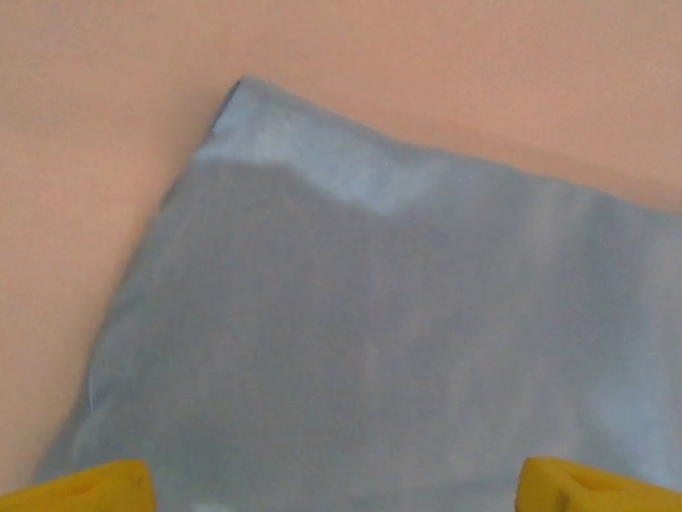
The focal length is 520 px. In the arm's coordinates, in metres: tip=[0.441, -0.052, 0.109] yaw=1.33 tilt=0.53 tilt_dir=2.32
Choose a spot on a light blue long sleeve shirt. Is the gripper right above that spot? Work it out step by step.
Light blue long sleeve shirt: pixel (419, 346)
Spot straight below the gripper: (258, 398)
Error right in the picture ~ 0.057 m
Error up in the picture ~ 0.014 m
Picture right, in the arm's axes = (cos(yaw), sin(yaw)) = (cos(1.33), sin(1.33)) = (0.238, 0.971)
Picture up, in the arm's axes = (-sin(yaw), cos(yaw)) = (-0.971, 0.238)
Move = error right * picture right + error up * picture up = 0.057 * (0.238, 0.971) + 0.014 * (-0.971, 0.238) = (0.000, 0.059) m
Target = tip + move = (0.441, -0.052) + (0.000, 0.059) = (0.441, 0.007) m
Distance to move = sqrt(0.000**2 + 0.059**2) = 0.059 m
Lined up (within 0.02 m)? 0.059 >= 0.02, so no
